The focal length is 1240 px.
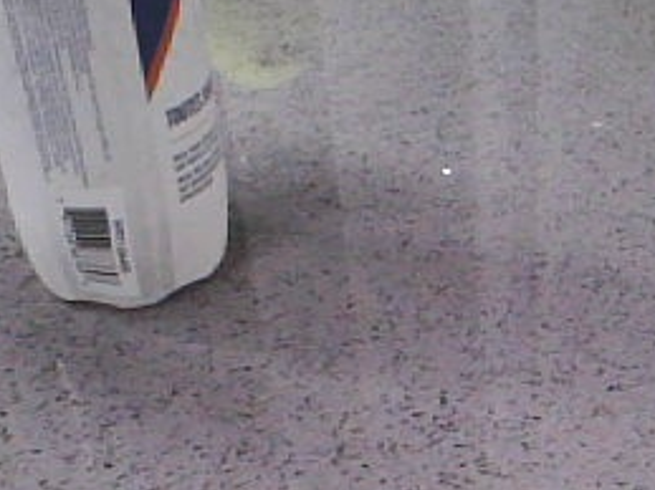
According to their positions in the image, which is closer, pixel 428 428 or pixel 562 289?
pixel 428 428

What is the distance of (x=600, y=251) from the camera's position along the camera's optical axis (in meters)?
0.44

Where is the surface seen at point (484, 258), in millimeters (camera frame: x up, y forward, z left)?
(-5, 444, -56)

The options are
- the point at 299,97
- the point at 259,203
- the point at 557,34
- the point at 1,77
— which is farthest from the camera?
the point at 557,34

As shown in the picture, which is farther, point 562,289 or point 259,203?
point 259,203

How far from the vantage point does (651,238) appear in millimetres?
447

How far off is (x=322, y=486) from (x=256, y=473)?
0.067 feet

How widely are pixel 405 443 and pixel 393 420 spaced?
1.1 centimetres

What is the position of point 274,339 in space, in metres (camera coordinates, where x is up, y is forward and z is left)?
(-0.031, 0.411, 0.017)

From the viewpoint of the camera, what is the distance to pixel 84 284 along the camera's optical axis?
0.43m

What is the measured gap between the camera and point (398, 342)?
40.5cm

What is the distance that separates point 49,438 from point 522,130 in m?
0.25

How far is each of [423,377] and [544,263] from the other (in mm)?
76

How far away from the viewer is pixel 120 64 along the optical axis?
1.246ft

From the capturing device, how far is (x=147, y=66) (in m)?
0.38

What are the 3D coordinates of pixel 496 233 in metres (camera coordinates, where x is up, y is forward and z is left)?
(0.004, 0.458, -0.063)

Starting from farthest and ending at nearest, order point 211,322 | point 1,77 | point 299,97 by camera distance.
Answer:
1. point 299,97
2. point 211,322
3. point 1,77

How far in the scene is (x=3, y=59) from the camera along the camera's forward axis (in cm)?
37.9

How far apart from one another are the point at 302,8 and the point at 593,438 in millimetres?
356

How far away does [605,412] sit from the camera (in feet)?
1.21

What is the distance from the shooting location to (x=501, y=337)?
404 millimetres

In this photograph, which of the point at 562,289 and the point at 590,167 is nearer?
the point at 562,289

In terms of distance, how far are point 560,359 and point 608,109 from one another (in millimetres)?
179
